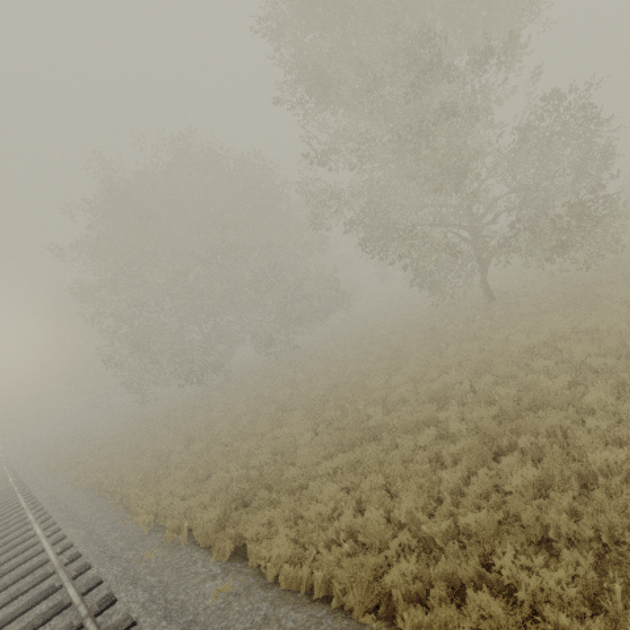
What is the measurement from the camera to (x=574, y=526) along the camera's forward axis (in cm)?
468

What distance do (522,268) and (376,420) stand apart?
20.5 metres

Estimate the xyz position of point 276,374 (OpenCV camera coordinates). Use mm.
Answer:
(-2416, 4013, 27643)

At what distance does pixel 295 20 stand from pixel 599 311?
1602 centimetres

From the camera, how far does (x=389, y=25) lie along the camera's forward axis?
48.5 feet

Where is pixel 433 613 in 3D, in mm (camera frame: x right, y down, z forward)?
(1446, 3661, 4716)

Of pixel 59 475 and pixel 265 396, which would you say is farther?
pixel 59 475

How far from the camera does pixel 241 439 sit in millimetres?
16024

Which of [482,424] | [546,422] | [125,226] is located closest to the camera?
[546,422]

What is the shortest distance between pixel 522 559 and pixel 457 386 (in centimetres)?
737

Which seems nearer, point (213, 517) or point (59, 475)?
point (213, 517)

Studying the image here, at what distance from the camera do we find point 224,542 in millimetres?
8164

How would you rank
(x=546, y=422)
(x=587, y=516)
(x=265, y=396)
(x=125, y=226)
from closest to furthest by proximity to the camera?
(x=587, y=516), (x=546, y=422), (x=265, y=396), (x=125, y=226)

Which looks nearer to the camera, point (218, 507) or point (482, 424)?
point (482, 424)

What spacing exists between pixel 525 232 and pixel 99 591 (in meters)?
17.0

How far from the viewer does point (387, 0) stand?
1487 cm

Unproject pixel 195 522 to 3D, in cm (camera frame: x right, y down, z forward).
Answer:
(-278, 490, 971)

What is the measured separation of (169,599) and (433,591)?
4638 millimetres

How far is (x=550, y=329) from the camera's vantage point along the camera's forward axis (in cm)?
1287

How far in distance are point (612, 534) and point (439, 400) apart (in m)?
6.23
